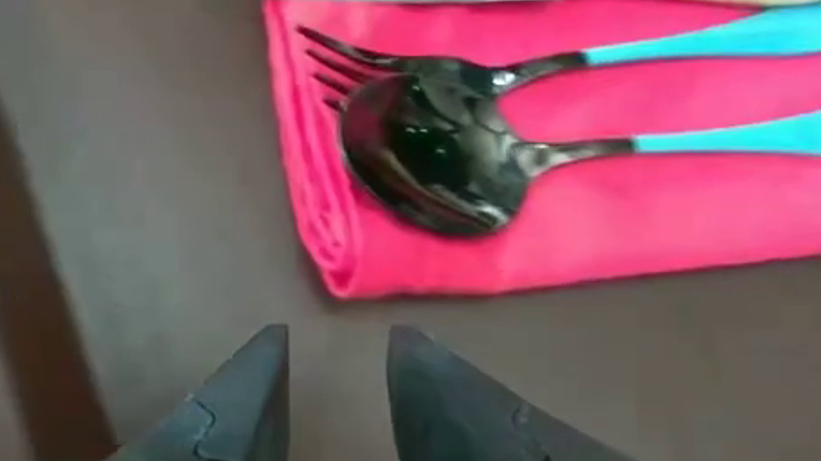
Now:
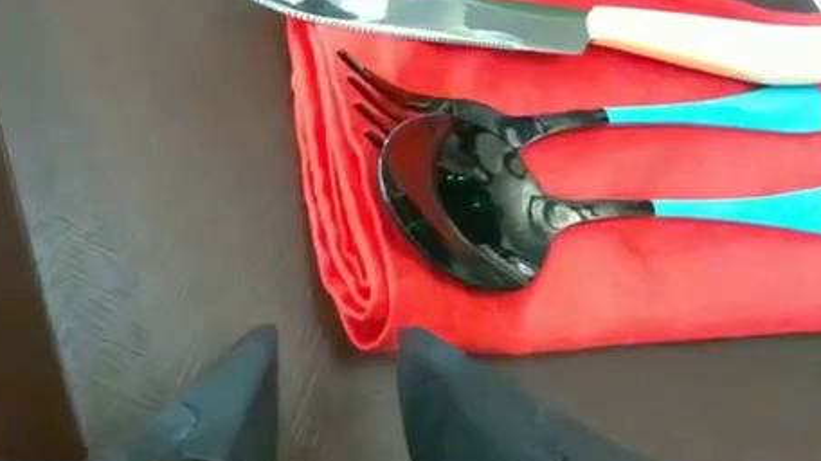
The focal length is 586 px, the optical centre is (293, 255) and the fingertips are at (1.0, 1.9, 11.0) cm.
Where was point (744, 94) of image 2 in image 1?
[744, 19]
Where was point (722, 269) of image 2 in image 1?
[713, 201]
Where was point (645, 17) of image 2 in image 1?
out of view
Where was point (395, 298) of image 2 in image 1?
[364, 250]
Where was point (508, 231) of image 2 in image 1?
[478, 178]
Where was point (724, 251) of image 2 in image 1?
[717, 181]
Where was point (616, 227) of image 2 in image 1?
[599, 166]
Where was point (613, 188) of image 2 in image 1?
[594, 127]
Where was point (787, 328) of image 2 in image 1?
[792, 253]
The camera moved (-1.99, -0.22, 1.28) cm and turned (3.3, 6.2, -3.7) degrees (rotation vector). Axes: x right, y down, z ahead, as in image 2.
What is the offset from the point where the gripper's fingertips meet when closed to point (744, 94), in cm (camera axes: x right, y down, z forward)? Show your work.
Match in image 1: (744, 19)
Lens distortion: small
Corrected for the turn = (744, 19) rotated by (-3.3, -6.2, 3.7) degrees = (655, 97)
Disparity in x = 655 - 744 = -89 px
Pixels from centre = 655 - 293 = 362 px
Depth = (focal length × move right - pixels from centre × move ahead) / disparity = (586 × (-1.99) - 362 × 1.28) / (-89) = (-1166.14 - 463.36) / (-89) = -1629.5 / (-89) = 18.3 cm
Right of the camera ≈ 14.3 cm
Down from the camera ≈ -5.1 cm
From the fingertips = (right, down, depth) - fingertips = (14.3, -5.1, 18.3) - (1.0, 1.9, 11.0) = (13.3, -7.0, 7.3) cm
If I closed now, would that point be between the fingertips? no
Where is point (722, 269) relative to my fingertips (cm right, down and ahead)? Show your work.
Match in image 1: (713, 201)
Lens distortion: small
Corrected for the turn = (713, 201) rotated by (-3.3, -6.2, 3.7) degrees = (624, 261)
Disparity in x = 624 - 722 = -98 px
Pixels from centre = 624 - 293 = 331 px
Depth = (focal length × move right - pixels from centre × move ahead) / disparity = (586 × (-1.99) - 331 × 1.28) / (-98) = (-1166.14 - 423.68) / (-98) = -1589.82 / (-98) = 16.2 cm
Right of the camera = (x - centre x) × depth / focal length = (722 - 293) × 16.2 / 586 = 11.9 cm
Down from the camera = (y - centre y) × depth / focal length = (269 - 255) × 16.2 / 586 = 0.4 cm
From the fingertips = (right, down, depth) - fingertips = (11.9, 0.4, 16.2) - (1.0, 1.9, 11.0) = (10.9, -1.5, 5.2) cm
If I closed now, would that point be between the fingertips? no
